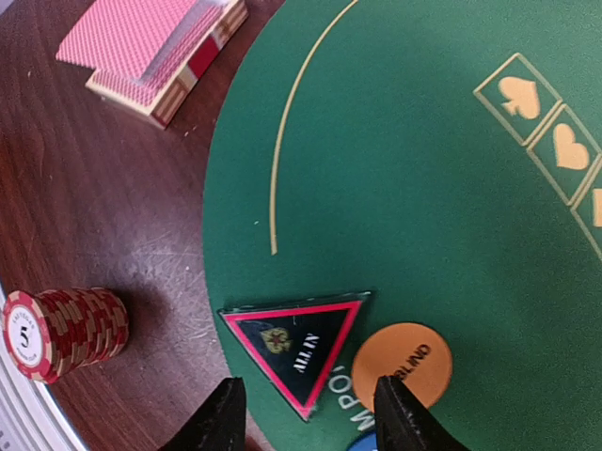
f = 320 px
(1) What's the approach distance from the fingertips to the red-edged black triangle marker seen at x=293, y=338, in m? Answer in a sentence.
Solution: Along where the gripper points, the separation between its tips and the red-edged black triangle marker seen at x=293, y=338 is 0.044 meters.
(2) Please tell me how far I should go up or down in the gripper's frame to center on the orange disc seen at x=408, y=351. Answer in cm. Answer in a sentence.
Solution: The up/down offset of the orange disc seen at x=408, y=351 from the tool axis, in the gripper frame, is 2.4 centimeters down.
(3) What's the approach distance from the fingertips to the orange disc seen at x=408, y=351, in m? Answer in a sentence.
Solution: Along where the gripper points, the separation between its tips and the orange disc seen at x=408, y=351 is 0.039 meters.
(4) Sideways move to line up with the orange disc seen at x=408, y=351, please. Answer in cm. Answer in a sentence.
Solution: The lateral shift required before the jaws line up with the orange disc seen at x=408, y=351 is 4.7 centimeters to the right.
